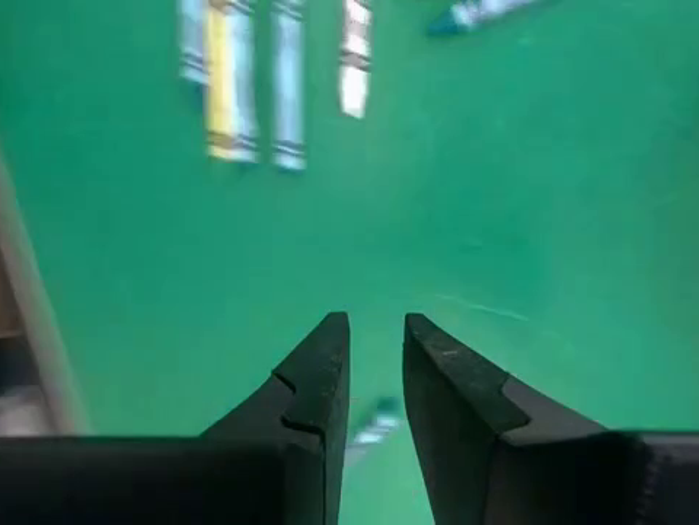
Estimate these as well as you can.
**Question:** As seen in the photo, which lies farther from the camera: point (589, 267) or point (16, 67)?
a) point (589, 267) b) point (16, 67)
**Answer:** b) point (16, 67)

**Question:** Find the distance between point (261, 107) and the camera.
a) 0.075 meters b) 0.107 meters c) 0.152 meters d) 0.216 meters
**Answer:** d) 0.216 meters

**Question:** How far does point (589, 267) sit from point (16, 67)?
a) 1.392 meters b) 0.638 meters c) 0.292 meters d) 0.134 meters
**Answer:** c) 0.292 meters

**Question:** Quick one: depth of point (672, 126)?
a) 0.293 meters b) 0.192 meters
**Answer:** b) 0.192 meters

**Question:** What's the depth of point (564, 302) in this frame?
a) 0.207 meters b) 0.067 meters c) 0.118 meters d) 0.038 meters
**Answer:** a) 0.207 meters

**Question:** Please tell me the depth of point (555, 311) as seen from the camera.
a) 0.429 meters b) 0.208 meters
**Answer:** b) 0.208 meters

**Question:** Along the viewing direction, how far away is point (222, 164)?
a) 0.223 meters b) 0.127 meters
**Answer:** a) 0.223 meters

